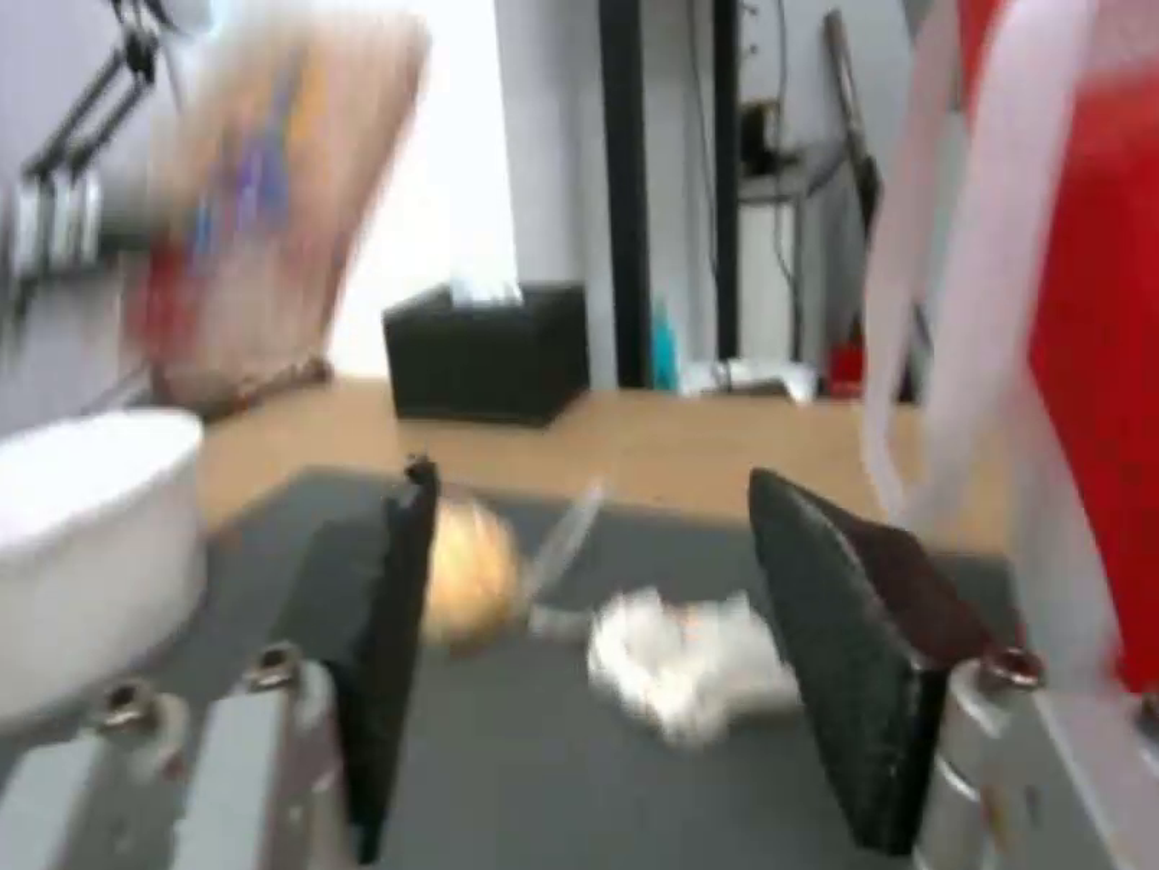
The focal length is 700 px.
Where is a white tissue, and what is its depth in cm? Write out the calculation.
Location: (688, 668)
Edges: (608, 692), (766, 627)
Size in pixels = sqrt((766 - 608)**2 + (692 - 627)**2) = 171 px
Physical size ~ 8.7 cm
Depth = focal length * physical size / size in pixels = 700 * 8.7 / 171 = 35.6 cm
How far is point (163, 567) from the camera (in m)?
0.472
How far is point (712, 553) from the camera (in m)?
0.497
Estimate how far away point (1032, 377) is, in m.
0.186
